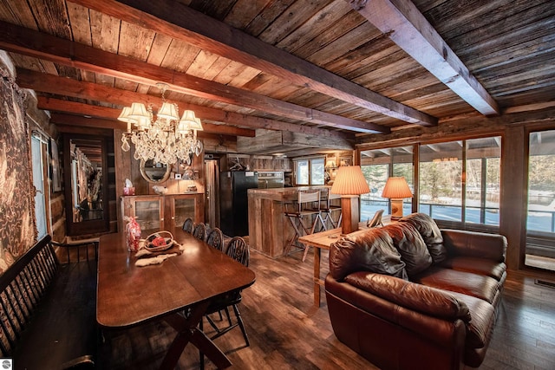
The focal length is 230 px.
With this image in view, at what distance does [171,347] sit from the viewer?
1613mm

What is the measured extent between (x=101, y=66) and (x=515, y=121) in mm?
4986

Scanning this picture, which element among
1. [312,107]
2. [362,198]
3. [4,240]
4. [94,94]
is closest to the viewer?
[4,240]

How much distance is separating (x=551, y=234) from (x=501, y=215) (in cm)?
181

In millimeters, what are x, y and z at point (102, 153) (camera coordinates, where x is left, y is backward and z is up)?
(3207, -4211, 573)

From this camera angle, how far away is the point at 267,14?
1354mm

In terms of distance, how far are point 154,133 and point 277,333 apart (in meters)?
2.38

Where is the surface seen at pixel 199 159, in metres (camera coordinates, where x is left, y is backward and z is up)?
(1.67, -4.88, 0.55)

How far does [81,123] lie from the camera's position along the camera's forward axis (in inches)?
139

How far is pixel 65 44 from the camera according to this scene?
1.57 m

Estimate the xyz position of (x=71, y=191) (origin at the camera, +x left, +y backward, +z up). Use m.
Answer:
(3.52, -3.92, -0.12)

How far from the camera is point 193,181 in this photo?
4.74m

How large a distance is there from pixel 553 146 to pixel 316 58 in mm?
4532

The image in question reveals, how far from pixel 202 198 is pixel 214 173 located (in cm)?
177

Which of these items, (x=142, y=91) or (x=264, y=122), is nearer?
(x=142, y=91)

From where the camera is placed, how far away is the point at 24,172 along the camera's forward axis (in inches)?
83.3

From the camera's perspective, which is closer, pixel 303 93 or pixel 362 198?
pixel 303 93

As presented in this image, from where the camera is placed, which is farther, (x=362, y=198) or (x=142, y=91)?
(x=362, y=198)

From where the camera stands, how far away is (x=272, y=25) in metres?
1.45

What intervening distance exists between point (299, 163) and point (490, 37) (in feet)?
20.0

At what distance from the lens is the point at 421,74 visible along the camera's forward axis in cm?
222

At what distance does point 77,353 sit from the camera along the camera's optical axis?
4.25 ft

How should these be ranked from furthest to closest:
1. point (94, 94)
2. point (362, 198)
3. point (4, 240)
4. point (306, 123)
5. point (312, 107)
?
point (362, 198), point (306, 123), point (312, 107), point (94, 94), point (4, 240)
